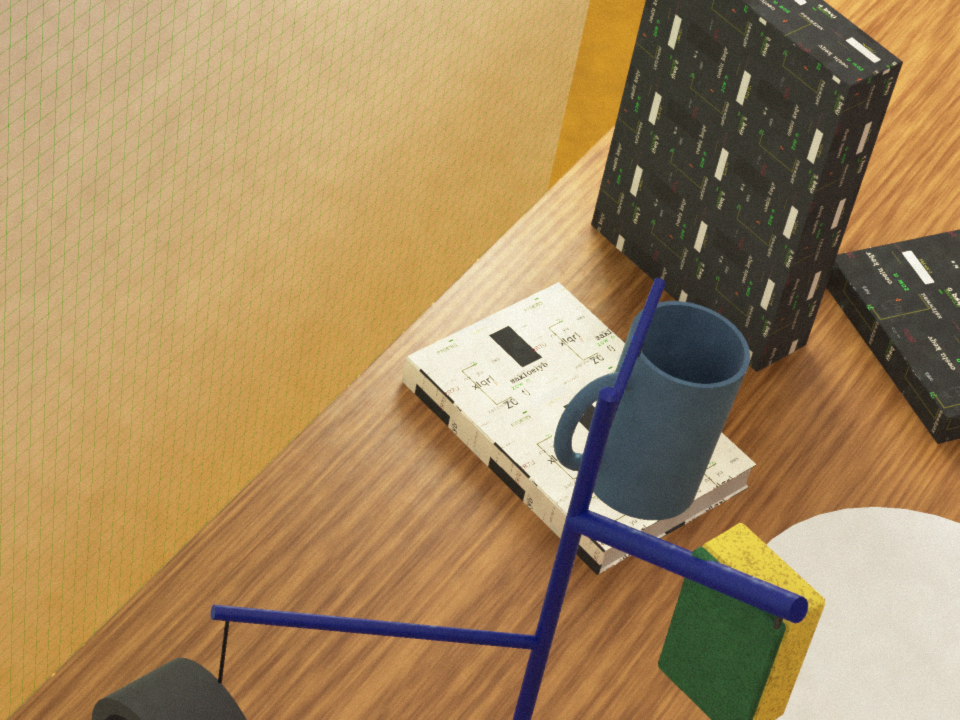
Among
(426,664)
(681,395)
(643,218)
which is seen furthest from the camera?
(643,218)

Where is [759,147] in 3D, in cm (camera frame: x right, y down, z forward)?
(19.5, -14.9, 174.6)

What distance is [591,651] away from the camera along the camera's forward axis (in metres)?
1.64

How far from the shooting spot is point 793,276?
1.78 meters

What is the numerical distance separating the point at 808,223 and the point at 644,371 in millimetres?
461

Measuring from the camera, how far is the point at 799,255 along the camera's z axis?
176.7 centimetres

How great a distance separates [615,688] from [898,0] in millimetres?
835

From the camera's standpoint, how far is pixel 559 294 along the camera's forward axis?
72.34 inches

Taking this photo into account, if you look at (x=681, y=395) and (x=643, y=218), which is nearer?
(x=681, y=395)

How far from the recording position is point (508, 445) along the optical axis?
67.86 inches

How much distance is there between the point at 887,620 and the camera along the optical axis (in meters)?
1.69

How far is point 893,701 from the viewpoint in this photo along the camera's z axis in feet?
5.39

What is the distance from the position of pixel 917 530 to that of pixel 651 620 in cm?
21.1

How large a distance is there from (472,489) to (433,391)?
80 millimetres

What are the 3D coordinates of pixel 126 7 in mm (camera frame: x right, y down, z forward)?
(-242, -241, 1707)

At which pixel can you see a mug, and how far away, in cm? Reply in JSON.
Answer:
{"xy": [663, 411], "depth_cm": 132.4}

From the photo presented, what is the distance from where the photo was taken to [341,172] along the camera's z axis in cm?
218.3

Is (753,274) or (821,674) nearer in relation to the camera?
(821,674)
